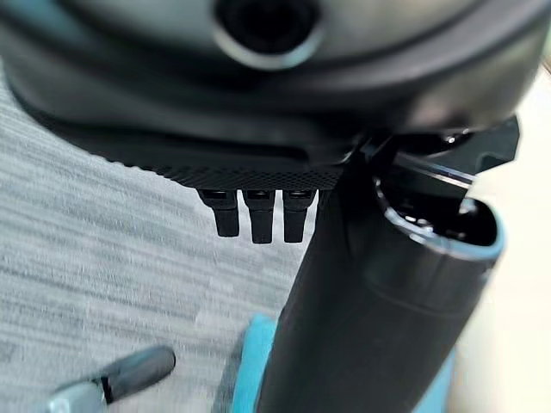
The point at 150,214 sits deeper in the scene than the point at 399,215, by 563 mm.
The camera is separated from the point at 481,143 by 66 mm.
Between the point at 15,175 and the point at 421,311, the one closer to the camera is the point at 421,311.
